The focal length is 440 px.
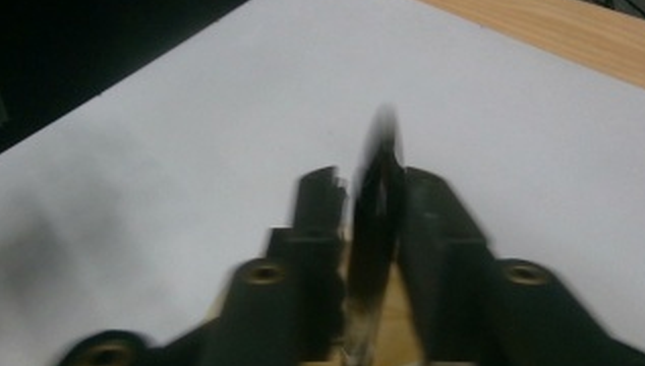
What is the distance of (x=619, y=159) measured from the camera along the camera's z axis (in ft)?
0.810

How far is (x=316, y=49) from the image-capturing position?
35.8 cm

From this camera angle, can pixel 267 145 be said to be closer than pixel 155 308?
No

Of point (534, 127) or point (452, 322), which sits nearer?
point (452, 322)

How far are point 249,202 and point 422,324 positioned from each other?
0.208 m

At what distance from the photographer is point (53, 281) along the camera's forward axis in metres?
0.267

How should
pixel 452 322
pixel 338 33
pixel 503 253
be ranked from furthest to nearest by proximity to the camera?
pixel 338 33 → pixel 503 253 → pixel 452 322

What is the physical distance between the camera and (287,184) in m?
0.280

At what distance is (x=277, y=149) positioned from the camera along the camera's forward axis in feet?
0.981

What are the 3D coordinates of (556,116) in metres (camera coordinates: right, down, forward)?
(0.145, -0.041, 0.272)

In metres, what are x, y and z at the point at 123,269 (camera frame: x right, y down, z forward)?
(-0.119, 0.052, 0.264)

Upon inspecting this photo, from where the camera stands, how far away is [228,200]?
0.920 ft

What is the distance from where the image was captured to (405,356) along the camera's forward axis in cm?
20.1

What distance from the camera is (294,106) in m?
0.322

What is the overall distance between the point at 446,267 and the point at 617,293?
0.181 m

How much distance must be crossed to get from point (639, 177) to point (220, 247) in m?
0.237

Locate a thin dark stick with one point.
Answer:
[381, 184]

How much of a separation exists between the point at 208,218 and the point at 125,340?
0.715ft
